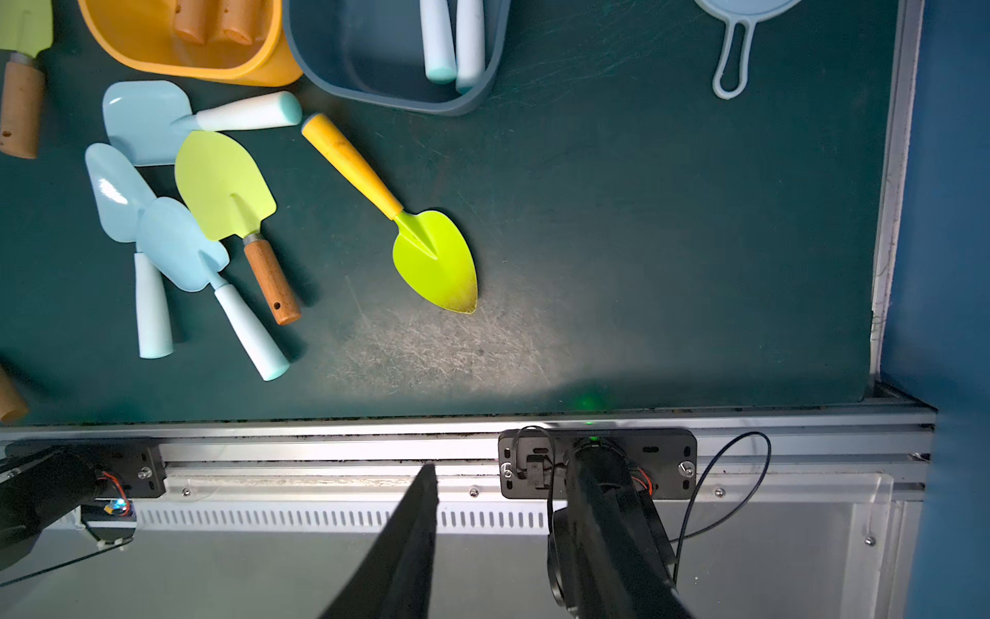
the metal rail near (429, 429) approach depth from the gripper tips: 22cm
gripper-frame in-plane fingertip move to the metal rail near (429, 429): Left by 8cm and down by 21cm
